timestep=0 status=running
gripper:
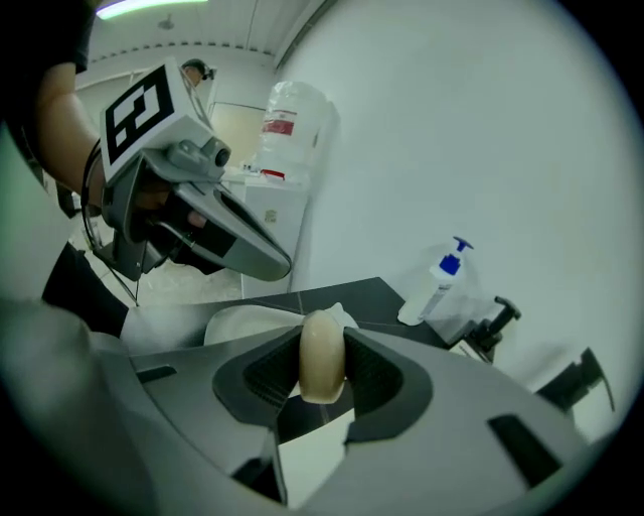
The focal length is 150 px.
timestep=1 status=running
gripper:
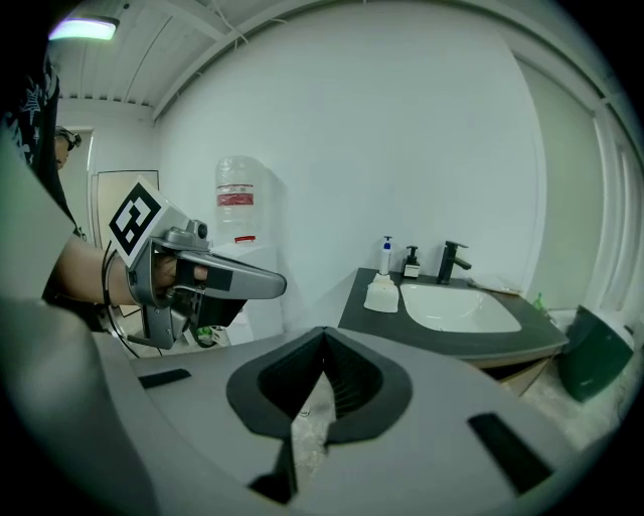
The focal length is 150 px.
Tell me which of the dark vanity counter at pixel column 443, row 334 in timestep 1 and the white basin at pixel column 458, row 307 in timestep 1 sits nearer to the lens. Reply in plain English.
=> That's the dark vanity counter.
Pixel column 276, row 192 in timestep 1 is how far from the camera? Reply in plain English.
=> That's 80.3 cm.
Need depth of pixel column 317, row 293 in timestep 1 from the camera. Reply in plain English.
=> It's 87.3 cm away.
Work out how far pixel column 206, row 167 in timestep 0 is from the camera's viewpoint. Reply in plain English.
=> Depth: 9.7 cm.
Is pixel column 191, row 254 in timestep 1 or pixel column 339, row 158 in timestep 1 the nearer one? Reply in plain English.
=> Pixel column 191, row 254 in timestep 1 is nearer.
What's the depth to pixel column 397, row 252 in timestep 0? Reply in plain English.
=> 32.9 cm, roughly.
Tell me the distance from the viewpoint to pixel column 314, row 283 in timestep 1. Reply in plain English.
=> 86.4 cm from the camera.
